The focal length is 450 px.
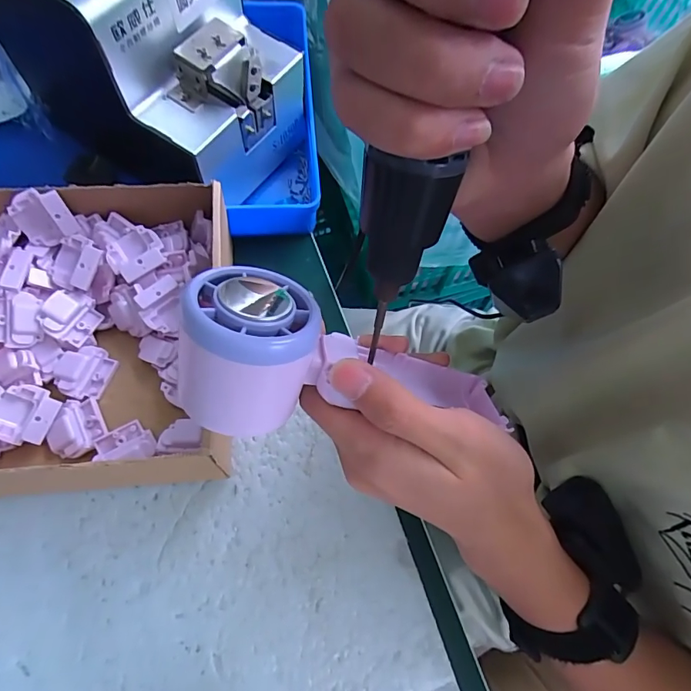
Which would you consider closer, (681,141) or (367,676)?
(681,141)

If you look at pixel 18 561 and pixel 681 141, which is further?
pixel 18 561

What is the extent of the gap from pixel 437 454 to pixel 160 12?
1.038 ft

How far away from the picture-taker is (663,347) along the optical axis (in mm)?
216

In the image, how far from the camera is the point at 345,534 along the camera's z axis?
0.966ft

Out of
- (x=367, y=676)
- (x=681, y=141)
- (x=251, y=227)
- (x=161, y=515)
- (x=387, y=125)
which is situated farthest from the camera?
(x=251, y=227)

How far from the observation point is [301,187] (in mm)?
402

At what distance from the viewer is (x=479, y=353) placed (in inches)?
18.04

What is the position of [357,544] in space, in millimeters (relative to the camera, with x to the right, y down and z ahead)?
(8, 132, 293)

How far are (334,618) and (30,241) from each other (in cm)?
32.9

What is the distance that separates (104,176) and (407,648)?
43.1cm

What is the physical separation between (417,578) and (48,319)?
0.303m

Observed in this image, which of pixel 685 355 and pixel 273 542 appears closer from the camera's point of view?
pixel 685 355

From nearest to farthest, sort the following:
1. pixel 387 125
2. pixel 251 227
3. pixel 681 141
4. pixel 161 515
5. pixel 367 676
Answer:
pixel 387 125, pixel 681 141, pixel 367 676, pixel 161 515, pixel 251 227

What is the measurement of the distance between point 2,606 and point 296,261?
30.4cm

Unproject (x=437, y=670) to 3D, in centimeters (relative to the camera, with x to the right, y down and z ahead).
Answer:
(5.6, 20.0, 26.8)

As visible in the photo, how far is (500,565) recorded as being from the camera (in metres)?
0.222

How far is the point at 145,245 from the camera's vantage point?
32.7 cm

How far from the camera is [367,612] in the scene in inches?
10.88

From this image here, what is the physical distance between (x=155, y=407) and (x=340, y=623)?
0.188 metres

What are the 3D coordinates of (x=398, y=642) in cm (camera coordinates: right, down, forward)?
(3.3, 18.6, 27.2)

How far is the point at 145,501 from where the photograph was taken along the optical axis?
295 mm

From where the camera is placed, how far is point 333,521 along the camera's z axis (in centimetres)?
29.8
